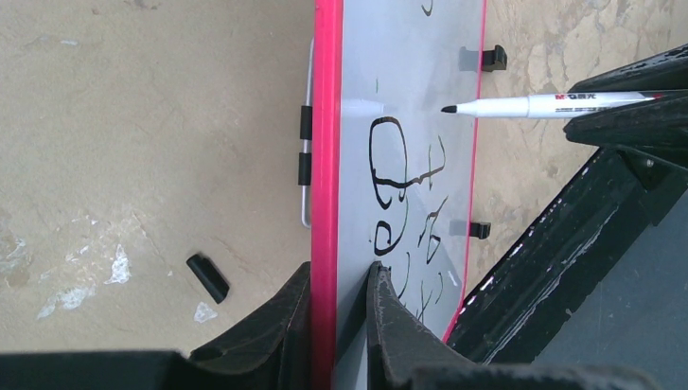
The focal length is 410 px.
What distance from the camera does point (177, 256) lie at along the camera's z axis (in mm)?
314

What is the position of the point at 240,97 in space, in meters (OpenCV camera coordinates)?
(-0.077, -0.073, 0.312)

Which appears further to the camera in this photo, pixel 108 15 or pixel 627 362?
pixel 627 362

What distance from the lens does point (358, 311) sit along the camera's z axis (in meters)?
0.129

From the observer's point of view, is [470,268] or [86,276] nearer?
[86,276]

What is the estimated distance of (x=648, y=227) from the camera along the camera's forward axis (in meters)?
0.443

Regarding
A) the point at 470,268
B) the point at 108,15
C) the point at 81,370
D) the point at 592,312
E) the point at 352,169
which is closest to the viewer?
the point at 81,370

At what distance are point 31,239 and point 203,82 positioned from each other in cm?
16.0

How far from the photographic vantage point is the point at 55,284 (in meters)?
0.295

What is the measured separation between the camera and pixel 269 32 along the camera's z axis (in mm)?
312

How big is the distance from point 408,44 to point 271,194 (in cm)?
19.1

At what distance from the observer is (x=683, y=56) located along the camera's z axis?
5.82 inches

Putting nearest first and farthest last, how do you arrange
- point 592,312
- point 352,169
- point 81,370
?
point 81,370
point 352,169
point 592,312

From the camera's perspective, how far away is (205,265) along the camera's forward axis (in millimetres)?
317

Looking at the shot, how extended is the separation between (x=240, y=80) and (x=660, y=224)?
47.9cm

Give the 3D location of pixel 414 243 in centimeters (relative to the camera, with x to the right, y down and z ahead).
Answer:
(3.4, 2.4, 19.5)

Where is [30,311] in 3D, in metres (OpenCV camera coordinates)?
(-0.221, 0.083, 0.293)

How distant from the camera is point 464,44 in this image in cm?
27.0

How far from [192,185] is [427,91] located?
0.195 metres

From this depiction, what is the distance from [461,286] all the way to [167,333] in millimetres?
242

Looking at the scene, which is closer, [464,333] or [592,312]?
[464,333]

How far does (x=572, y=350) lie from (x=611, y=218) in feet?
0.505

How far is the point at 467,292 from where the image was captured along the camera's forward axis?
0.394 metres
